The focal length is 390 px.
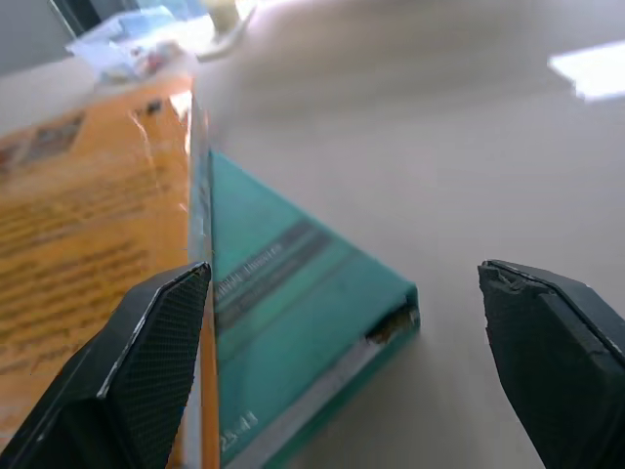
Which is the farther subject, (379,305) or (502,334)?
(379,305)

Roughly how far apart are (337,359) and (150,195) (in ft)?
0.32

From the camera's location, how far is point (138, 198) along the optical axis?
5.95 inches

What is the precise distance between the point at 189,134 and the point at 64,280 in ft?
0.31

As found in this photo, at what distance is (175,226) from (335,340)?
0.07 m

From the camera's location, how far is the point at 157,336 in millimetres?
70

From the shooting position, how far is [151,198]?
15.1 centimetres

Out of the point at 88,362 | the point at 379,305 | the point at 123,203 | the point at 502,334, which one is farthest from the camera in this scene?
the point at 123,203

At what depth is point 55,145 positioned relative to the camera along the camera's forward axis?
207 millimetres

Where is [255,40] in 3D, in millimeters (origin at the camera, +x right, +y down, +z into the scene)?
(-53, -197, 391)

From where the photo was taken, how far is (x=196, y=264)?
9.8 cm

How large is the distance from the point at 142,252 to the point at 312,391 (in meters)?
0.07

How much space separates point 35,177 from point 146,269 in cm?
11.5

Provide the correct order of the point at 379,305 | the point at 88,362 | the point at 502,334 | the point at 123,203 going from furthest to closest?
the point at 123,203, the point at 379,305, the point at 502,334, the point at 88,362

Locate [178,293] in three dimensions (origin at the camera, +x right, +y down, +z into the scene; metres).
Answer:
(-0.027, 0.013, 0.082)

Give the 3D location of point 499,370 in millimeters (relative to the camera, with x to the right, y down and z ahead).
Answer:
(44, 31, 88)

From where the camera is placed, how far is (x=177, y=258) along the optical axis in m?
0.12

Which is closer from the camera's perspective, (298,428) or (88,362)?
(88,362)

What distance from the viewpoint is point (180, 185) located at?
0.522ft

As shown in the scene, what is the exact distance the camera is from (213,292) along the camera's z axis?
13.6cm

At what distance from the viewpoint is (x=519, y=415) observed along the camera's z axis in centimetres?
8.0
